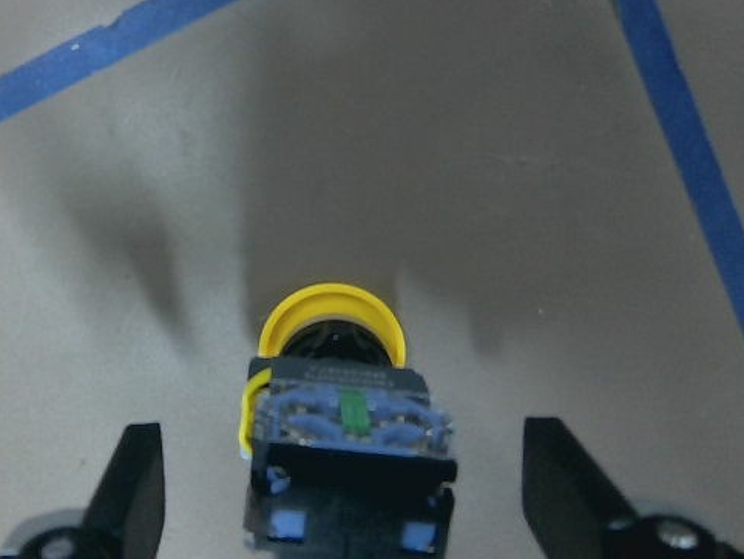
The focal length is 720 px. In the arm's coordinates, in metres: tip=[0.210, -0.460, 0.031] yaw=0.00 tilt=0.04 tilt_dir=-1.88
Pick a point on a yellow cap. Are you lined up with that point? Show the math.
Yellow cap: pixel (318, 303)
Spot straight below the gripper: (339, 448)
Gap right in the image ≈ -0.004 m
Gap up in the image ≈ 0.024 m
Image right, in the arm's axes = (cos(yaw), sin(yaw)) = (cos(0.00), sin(0.00)) = (1.000, 0.000)
Image up, in the arm's axes = (-sin(yaw), cos(yaw)) = (0.000, 1.000)
Move = gap right * image right + gap up * image up = -0.004 * (1.000, 0.000) + 0.024 * (0.000, 1.000) = (-0.004, 0.024) m
Goal = tip + move = (0.210, -0.460) + (-0.004, 0.024) = (0.206, -0.436) m
Length of the move = sqrt((-0.004)^2 + 0.024^2) = 0.024 m
Lined up (within 0.02 m)? 0.024 >= 0.02, so no
